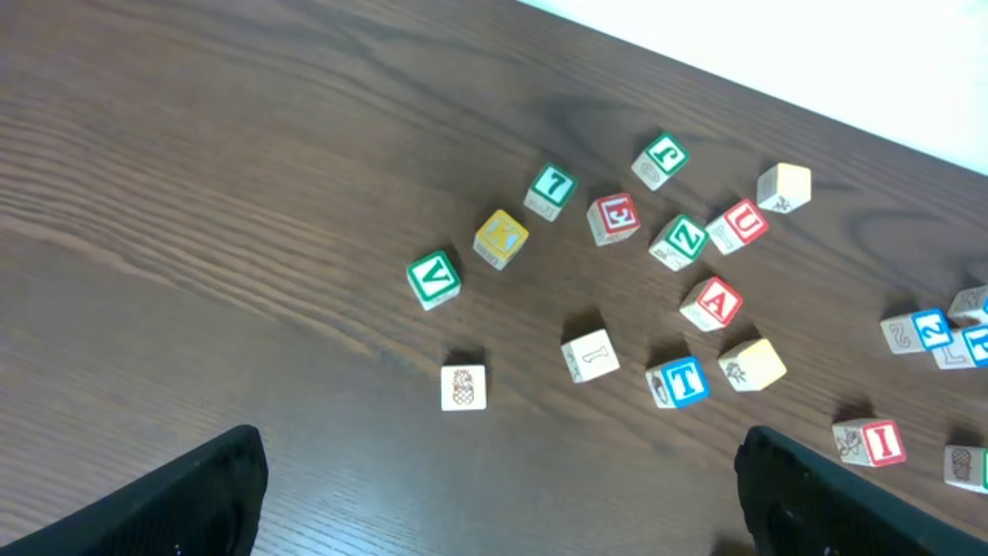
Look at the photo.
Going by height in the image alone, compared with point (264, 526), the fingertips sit higher.
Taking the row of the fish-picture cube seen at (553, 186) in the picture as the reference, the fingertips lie below it.
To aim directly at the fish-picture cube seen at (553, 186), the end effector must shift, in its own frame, down.
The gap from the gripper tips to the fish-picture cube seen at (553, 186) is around 32.0 centimetres.
